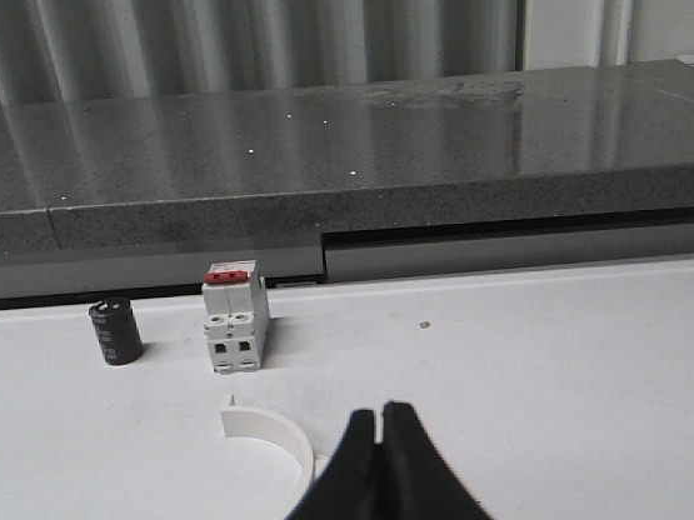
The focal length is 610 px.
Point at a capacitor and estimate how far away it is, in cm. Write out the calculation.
Position in the image: (113, 315)
Edges: (106, 299), (128, 363)
Size in the image = sqrt((128 - 106)^2 + (363 - 299)^2) = 68 px
Physical size: about 5.3 cm
Distance = focal length * physical size / size in the image = 610 * 5.3 / 68 = 47.5 cm
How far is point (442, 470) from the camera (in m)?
0.088
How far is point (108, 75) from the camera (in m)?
1.056
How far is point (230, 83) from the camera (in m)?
1.058
